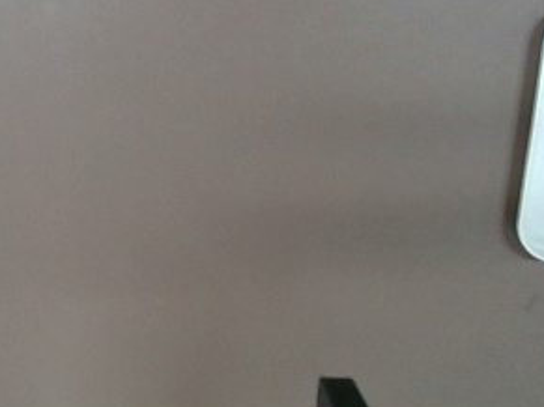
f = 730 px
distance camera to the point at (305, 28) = 609 mm
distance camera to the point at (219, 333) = 667 mm
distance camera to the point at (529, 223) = 670 mm
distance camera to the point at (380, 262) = 670 mm
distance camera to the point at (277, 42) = 609 mm
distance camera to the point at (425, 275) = 678 mm
